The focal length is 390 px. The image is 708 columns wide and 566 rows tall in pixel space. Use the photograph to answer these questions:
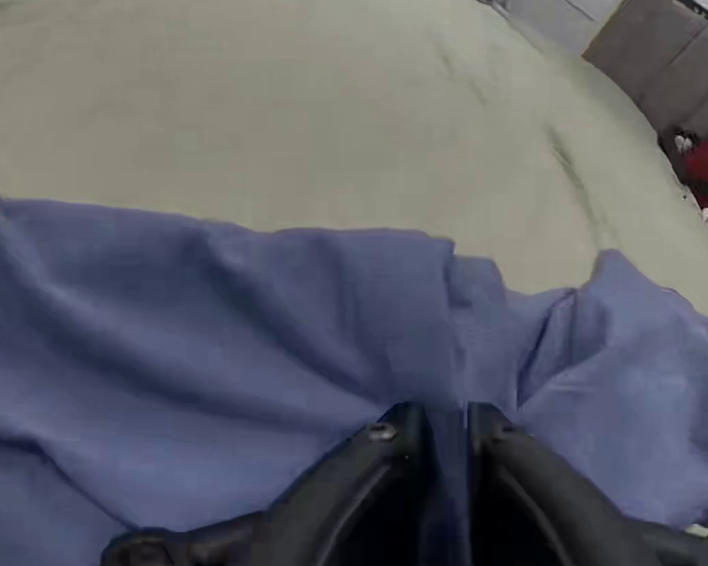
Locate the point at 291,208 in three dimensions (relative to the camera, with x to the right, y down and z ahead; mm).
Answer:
(-30, -34, 182)

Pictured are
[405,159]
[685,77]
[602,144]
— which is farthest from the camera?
[685,77]

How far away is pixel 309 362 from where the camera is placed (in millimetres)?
124

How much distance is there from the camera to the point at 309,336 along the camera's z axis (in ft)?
0.406

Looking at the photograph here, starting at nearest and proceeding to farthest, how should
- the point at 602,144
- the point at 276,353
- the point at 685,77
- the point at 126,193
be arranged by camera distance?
the point at 276,353 < the point at 126,193 < the point at 602,144 < the point at 685,77

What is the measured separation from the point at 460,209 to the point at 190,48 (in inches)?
8.52

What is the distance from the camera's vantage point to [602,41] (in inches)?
34.14

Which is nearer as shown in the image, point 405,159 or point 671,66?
point 405,159

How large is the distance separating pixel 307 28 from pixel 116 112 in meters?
0.210

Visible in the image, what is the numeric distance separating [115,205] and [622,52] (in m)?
1.258

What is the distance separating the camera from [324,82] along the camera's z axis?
0.257m

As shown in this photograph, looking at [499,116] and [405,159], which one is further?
[499,116]

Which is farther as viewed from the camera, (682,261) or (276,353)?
(682,261)

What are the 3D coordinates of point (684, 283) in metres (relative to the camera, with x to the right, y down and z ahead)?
(0.346, 0.011, 0.307)

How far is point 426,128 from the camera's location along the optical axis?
272 mm

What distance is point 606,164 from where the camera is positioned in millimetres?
401

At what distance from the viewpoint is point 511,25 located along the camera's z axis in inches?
29.20

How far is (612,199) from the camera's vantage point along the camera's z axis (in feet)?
1.122

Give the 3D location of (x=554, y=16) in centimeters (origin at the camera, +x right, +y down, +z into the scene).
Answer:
(141.1, -201.0, 215.3)

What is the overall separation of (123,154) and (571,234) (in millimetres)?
299

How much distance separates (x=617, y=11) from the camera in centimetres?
79.7

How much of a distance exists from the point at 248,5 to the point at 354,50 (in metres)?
0.112

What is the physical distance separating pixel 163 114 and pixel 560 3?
10.358 ft
